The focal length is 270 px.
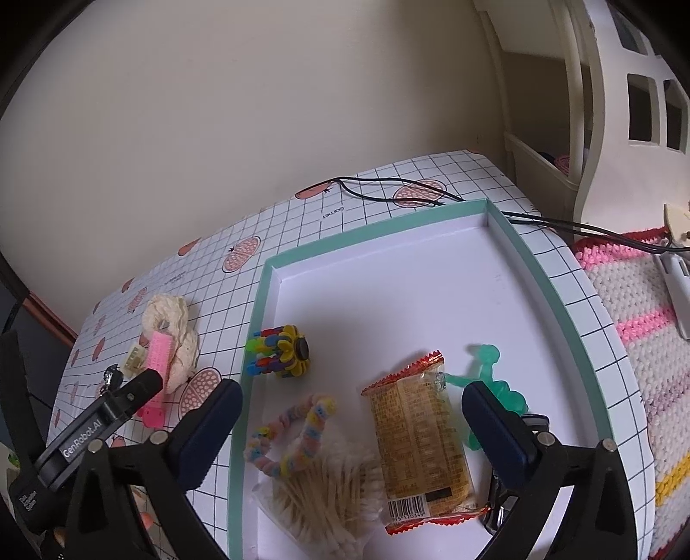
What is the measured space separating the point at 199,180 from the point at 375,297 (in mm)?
441

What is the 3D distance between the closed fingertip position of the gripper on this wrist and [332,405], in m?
0.019

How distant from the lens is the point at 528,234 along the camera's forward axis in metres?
0.210

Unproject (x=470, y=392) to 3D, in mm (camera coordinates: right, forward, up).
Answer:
(47, 92, -35)

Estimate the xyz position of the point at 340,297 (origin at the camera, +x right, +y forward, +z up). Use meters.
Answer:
(-0.009, 0.237, 0.005)

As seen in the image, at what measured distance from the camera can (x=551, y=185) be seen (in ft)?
0.854

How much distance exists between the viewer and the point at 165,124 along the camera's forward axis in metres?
0.317

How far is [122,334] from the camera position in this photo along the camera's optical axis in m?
0.390

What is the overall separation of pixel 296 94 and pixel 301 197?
0.181 meters

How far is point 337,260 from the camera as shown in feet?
0.867

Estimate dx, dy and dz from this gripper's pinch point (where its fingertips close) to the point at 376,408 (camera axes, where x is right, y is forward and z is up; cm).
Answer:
(1.5, 1.8, -2.5)

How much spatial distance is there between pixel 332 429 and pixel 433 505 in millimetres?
75

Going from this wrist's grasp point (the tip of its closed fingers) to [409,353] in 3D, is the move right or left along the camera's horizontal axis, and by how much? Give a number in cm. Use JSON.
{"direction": "right", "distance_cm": 4.1}

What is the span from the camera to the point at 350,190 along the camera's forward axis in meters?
0.345

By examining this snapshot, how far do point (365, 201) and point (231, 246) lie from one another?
0.224m

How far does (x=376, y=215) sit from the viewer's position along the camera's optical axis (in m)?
0.302

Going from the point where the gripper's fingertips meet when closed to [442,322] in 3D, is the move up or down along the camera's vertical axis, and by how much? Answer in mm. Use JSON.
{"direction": "up", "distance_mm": 23}

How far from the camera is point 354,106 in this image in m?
0.340

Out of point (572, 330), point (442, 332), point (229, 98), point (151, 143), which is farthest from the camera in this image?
point (151, 143)

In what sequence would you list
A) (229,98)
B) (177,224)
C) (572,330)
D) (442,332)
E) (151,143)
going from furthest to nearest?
1. (177,224)
2. (151,143)
3. (229,98)
4. (442,332)
5. (572,330)

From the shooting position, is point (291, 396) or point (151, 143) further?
point (151, 143)

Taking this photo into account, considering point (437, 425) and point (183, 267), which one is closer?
point (437, 425)

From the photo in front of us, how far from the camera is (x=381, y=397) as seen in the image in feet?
0.494

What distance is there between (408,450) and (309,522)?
0.223 feet

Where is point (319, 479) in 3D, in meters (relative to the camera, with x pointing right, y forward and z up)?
(-0.016, 0.121, -0.096)

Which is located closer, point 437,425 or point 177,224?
point 437,425

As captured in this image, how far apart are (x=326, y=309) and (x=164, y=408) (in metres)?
0.217
